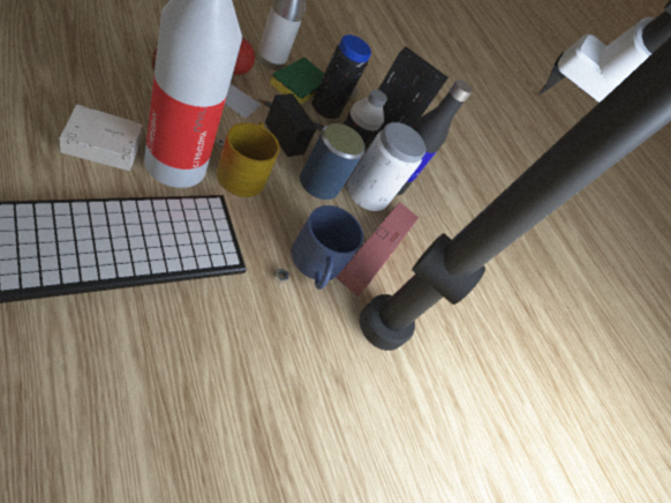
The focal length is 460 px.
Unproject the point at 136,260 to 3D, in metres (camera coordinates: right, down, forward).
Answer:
(-0.245, 0.011, 0.573)

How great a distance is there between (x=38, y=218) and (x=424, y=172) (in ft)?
2.209

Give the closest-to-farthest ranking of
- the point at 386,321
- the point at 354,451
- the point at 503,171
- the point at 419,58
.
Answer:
the point at 354,451 < the point at 386,321 < the point at 419,58 < the point at 503,171

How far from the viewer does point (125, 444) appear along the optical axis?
0.477 meters

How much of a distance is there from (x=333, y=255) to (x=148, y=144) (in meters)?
0.298

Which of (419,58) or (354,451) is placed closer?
(354,451)

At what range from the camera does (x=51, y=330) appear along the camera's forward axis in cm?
50.8

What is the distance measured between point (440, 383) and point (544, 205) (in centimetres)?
35.2

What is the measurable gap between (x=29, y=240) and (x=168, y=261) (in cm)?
15.2

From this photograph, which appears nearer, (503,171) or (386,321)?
(386,321)

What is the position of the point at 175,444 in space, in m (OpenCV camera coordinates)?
(-0.171, 0.208, 0.495)

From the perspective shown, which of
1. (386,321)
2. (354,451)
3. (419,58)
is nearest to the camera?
(354,451)

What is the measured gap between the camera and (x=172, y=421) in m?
0.506

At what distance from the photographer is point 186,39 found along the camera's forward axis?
0.495m

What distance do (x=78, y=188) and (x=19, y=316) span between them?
189 mm

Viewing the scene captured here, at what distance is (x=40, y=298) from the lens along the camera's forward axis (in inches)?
20.45

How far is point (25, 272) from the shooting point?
0.517 m

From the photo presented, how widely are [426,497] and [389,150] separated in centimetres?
48.7

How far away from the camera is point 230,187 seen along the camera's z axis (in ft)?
2.305

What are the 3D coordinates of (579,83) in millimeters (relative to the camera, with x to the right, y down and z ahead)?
(353, -242, 660)

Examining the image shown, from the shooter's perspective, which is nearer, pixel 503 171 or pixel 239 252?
pixel 239 252

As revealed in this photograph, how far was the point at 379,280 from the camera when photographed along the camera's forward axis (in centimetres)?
73.5

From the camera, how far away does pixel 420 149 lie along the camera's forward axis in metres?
0.730
